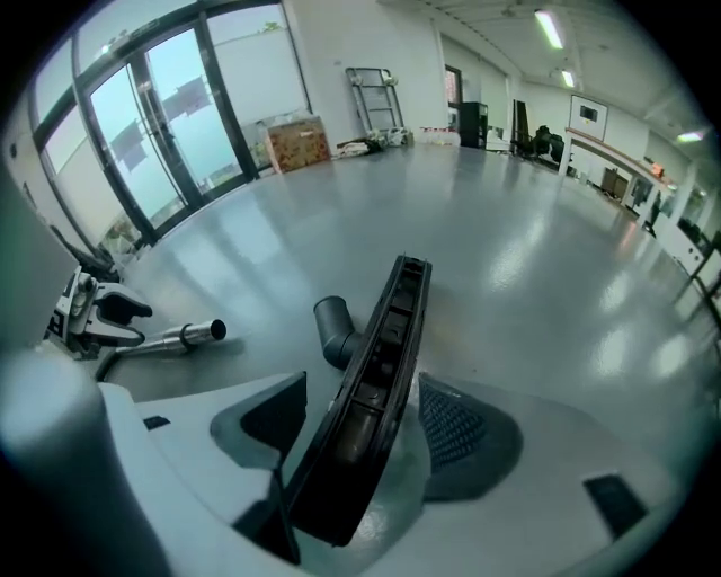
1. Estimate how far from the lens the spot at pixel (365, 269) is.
0.257 meters.
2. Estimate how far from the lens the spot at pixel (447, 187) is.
0.460 meters.
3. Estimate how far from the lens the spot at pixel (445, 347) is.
0.159 meters.
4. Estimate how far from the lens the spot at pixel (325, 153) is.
1.595 meters.
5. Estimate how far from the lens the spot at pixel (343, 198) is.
0.506 meters.
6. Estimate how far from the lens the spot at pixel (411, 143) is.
1.877 meters.
